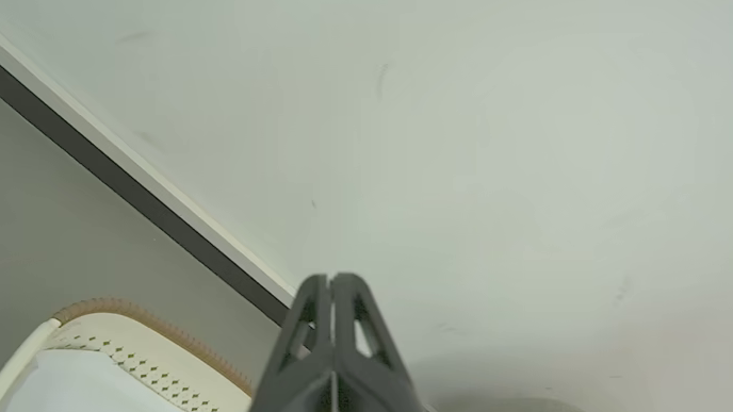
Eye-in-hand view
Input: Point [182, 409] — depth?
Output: 493 mm
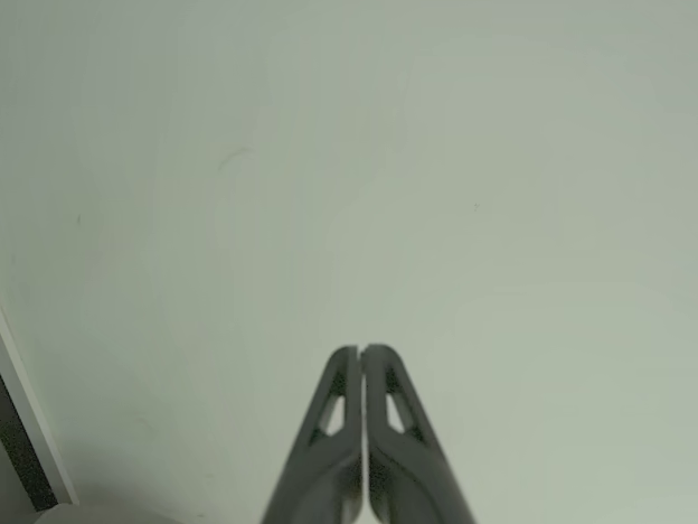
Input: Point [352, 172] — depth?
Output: 557 mm
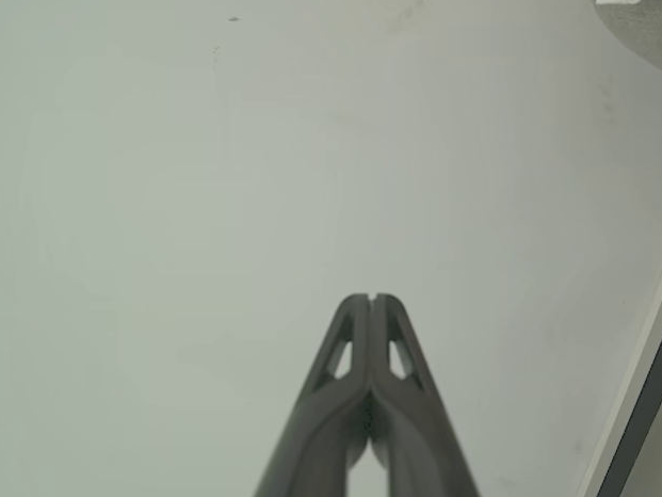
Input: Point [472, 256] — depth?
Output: 606 mm
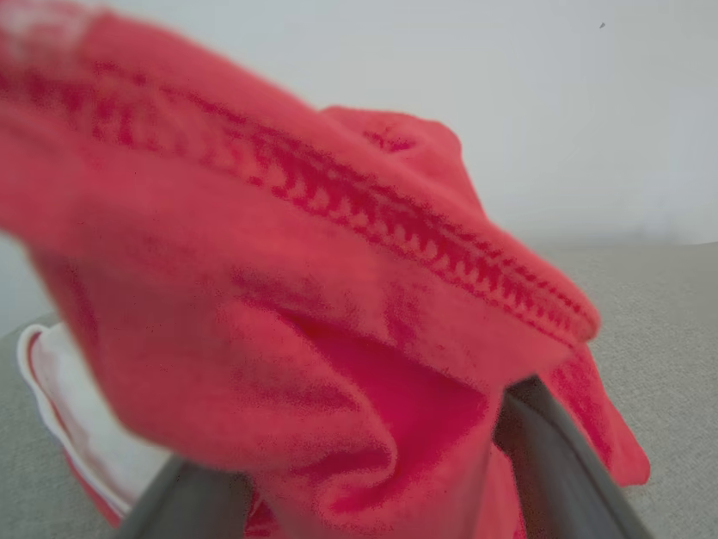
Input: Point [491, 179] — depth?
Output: 442 mm
